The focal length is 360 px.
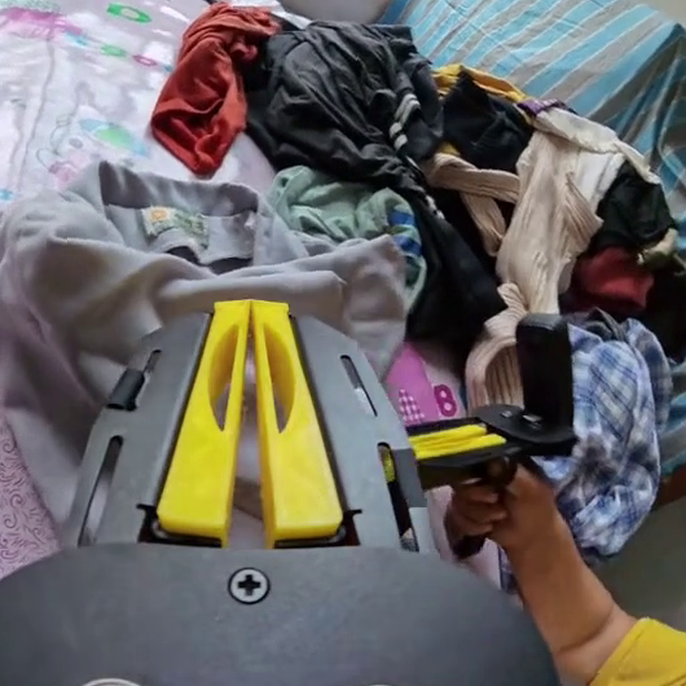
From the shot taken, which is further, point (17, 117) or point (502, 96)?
point (502, 96)

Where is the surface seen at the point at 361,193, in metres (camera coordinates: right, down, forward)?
(0.036, -0.218, 0.520)

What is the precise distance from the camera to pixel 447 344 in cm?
58.6

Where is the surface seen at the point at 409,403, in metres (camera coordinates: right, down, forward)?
(0.085, 0.075, 0.463)

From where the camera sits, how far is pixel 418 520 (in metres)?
0.072

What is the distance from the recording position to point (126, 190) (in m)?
0.271

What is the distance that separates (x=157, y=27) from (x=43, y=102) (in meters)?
0.476

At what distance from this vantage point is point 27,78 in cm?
25.7

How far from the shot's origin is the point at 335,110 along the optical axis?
520mm

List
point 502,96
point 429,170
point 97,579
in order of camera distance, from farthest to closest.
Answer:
1. point 502,96
2. point 429,170
3. point 97,579

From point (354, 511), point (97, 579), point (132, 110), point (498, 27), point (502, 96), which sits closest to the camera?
point (97, 579)

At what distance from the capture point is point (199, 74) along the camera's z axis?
1.327 feet

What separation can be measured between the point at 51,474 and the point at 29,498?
23 mm

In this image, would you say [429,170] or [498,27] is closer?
[429,170]

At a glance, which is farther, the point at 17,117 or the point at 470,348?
the point at 470,348

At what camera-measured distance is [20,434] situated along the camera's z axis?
15.5 centimetres

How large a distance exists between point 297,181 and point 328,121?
13.9 cm

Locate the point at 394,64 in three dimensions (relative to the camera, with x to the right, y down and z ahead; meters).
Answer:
(0.160, -0.622, 0.698)

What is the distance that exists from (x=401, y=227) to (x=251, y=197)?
23.7cm

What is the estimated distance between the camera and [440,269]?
520mm

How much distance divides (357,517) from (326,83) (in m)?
0.672

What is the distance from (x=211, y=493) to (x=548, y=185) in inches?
34.86

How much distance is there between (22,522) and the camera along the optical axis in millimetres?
143
